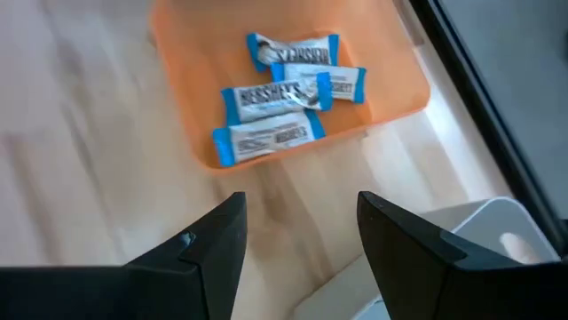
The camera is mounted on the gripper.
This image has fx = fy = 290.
In which direction and by how much should the end effector translate sideways to align with the orange tray at pixel <201, 28> (centimeters)? Round it. Leave out the unit. Positive means right. Answer: -7
From this vantage point, how far off is the orange tray at pixel <201, 28> (centimeters)? Round it. Leave out the unit. Answer: 23
